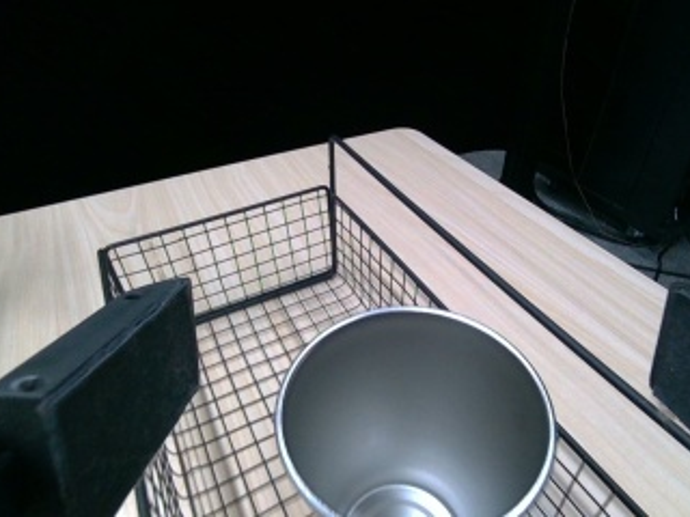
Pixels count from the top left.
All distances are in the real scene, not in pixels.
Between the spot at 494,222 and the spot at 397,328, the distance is 28 cm.
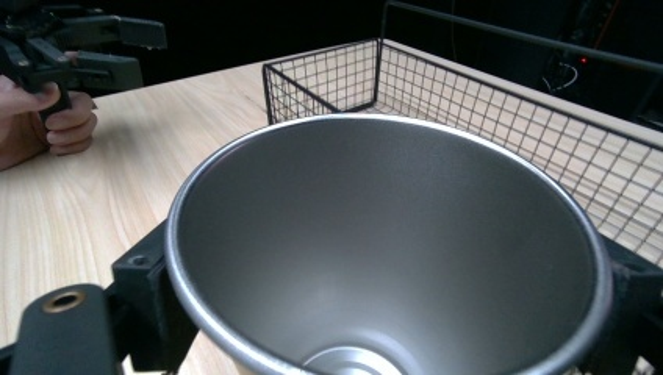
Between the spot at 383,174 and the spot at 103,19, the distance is 35 cm.
